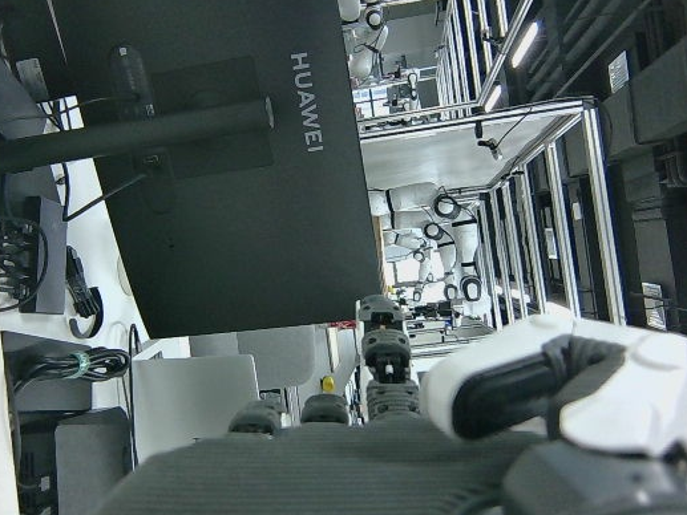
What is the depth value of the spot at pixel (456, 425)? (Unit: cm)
around 10.3 centimetres

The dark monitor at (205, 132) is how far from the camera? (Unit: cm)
around 64.7 centimetres

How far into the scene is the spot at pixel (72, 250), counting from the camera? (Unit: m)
around 0.820 metres

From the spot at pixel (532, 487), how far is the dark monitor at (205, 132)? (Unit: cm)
around 61.6 centimetres

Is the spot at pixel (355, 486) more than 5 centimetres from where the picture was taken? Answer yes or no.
yes

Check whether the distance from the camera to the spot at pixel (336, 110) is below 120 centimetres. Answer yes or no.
yes

